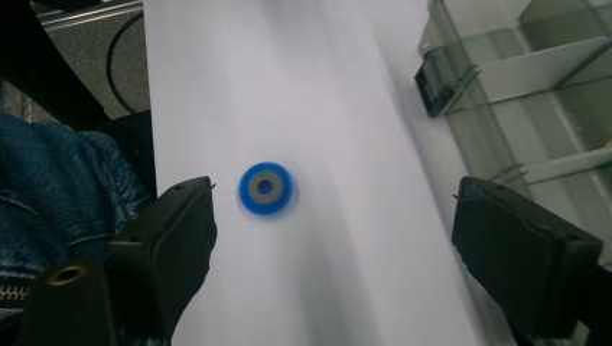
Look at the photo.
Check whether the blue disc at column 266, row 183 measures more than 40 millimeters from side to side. No
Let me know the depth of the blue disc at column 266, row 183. 166 millimeters
